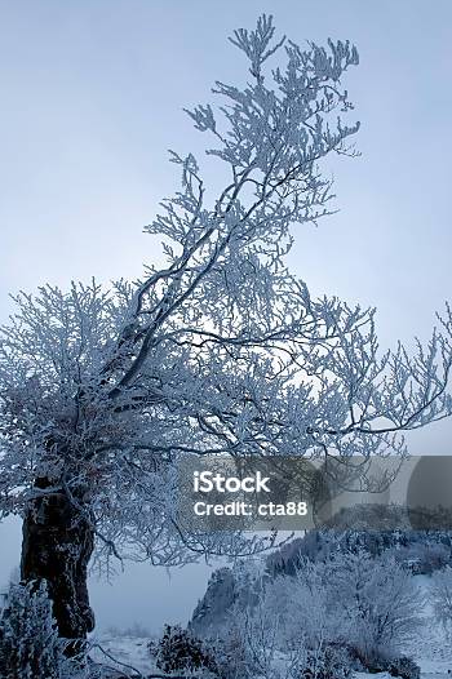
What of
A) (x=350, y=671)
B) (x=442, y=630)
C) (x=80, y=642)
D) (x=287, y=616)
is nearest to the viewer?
(x=80, y=642)

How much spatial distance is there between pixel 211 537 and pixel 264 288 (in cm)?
372

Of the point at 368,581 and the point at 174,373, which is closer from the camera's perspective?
the point at 174,373

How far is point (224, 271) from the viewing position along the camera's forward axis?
347 inches

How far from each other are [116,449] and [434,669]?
641 inches

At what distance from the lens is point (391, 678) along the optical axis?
51.9 ft

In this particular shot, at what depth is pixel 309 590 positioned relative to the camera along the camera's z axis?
60.2 feet

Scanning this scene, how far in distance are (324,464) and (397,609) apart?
13.1 m

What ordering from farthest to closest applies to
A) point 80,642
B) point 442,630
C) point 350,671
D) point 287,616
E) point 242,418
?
point 442,630, point 287,616, point 350,671, point 80,642, point 242,418

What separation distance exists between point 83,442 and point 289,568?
1982 cm

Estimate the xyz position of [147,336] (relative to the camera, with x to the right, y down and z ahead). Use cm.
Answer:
(-102, -4, 813)

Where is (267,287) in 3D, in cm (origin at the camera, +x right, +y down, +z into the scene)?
(63, -78, 925)

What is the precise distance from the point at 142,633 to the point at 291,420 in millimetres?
13301

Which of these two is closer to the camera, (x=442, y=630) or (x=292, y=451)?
(x=292, y=451)

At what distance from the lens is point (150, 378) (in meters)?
9.48

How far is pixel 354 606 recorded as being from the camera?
19.7 meters

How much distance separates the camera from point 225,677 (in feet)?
41.6

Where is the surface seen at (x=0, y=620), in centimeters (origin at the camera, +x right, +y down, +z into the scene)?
(-259, 323, 705)

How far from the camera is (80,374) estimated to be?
753 centimetres

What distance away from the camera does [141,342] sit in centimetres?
910

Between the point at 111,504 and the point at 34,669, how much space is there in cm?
309

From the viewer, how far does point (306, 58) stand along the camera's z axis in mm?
7730
